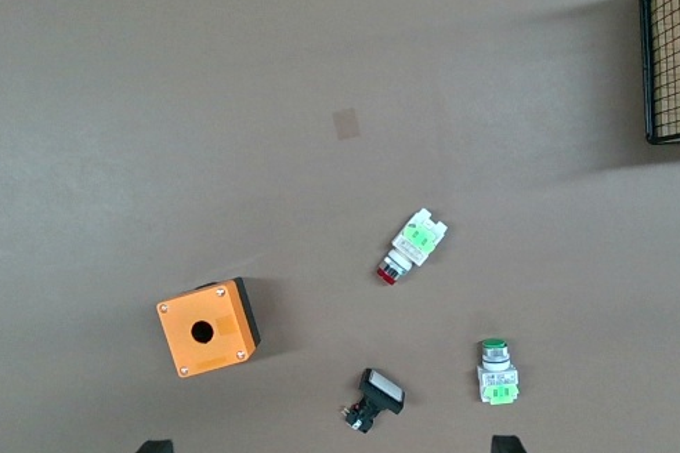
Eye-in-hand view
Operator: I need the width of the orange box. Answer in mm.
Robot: 84 mm.
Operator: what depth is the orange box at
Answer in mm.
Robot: 520 mm.
